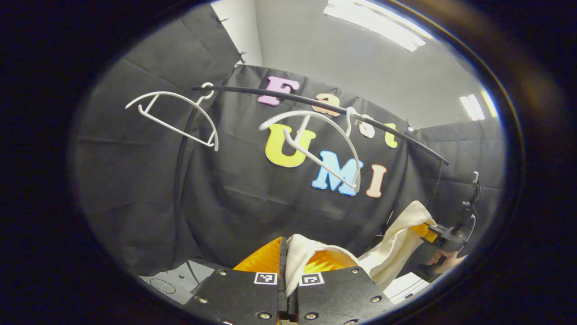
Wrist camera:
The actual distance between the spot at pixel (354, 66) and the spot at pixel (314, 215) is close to 2386mm.
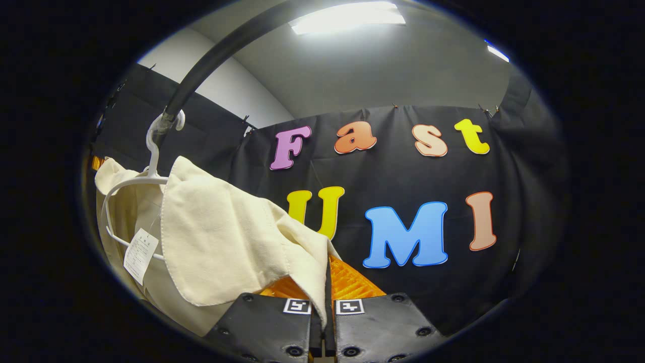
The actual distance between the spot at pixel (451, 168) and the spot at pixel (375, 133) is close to 440mm.
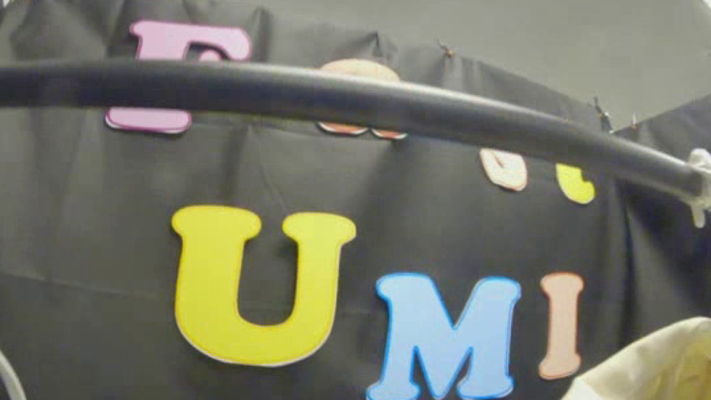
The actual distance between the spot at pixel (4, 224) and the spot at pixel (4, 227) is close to 5mm.
